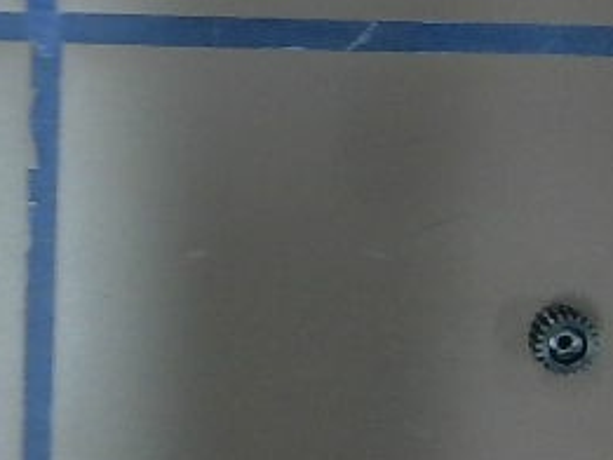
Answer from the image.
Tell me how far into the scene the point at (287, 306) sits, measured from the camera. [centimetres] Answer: 37.0 cm
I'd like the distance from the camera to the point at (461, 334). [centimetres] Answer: 37.6 cm
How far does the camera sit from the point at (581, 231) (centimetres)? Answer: 37.0 cm
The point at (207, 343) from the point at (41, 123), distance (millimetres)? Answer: 93 mm
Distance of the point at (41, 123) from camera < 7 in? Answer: no
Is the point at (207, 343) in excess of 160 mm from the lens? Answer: yes
